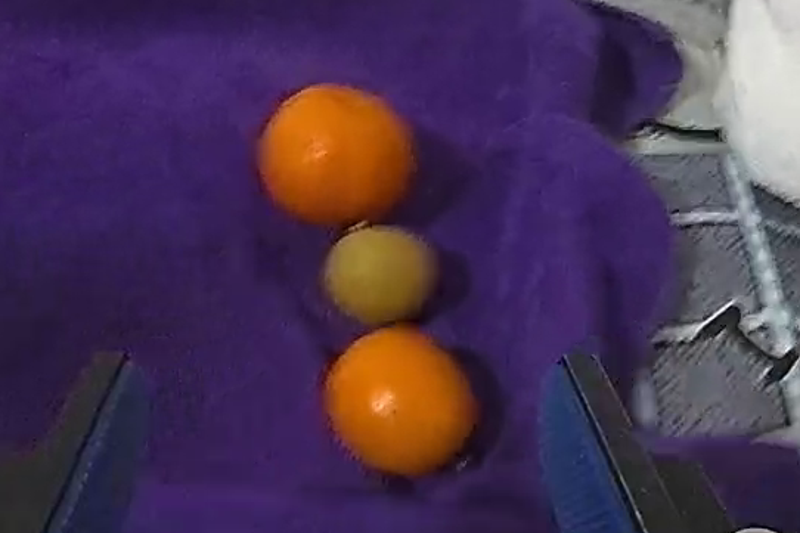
How wide is the large round orange mandarin at pixel (337, 154), so I know how far to open the claw? Reply in plain English.
The large round orange mandarin at pixel (337, 154) is approximately 0.043 m in width.
How far is the purple fleece towel at pixel (42, 186) from the large round orange mandarin at pixel (337, 154)? Reply in plain English.
The large round orange mandarin at pixel (337, 154) lies at a distance from the purple fleece towel at pixel (42, 186) of about 0.102 m.
Guess how far the purple fleece towel is from the lens. Reply in plain English.
The estimated depth of the purple fleece towel from the camera is 0.282 m.
